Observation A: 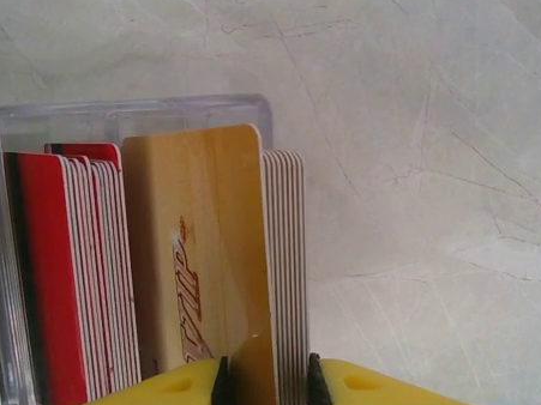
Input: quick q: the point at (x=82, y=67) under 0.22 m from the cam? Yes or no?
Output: yes
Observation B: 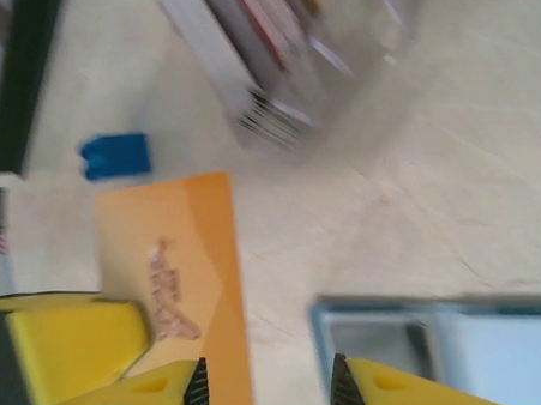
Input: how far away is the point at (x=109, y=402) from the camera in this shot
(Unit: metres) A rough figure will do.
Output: 0.07
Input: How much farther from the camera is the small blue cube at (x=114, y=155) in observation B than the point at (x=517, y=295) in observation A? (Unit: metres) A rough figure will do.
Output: 0.16
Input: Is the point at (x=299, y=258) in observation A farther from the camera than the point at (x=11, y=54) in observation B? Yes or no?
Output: no
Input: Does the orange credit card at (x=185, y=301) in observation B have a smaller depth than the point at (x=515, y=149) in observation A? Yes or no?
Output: yes
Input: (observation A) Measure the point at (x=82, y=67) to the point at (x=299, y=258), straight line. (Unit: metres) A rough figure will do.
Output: 0.11
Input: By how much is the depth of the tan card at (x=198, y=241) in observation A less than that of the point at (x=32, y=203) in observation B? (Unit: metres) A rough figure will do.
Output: 0.47
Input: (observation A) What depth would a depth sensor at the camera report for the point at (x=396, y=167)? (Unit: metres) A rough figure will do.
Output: 0.17
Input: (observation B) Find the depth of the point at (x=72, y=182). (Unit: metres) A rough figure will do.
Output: 0.47
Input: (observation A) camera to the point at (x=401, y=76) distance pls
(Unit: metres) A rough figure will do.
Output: 0.16
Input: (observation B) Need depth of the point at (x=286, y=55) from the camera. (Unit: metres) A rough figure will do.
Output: 0.18
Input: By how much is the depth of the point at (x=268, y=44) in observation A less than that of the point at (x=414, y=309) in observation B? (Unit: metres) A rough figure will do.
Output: 0.06
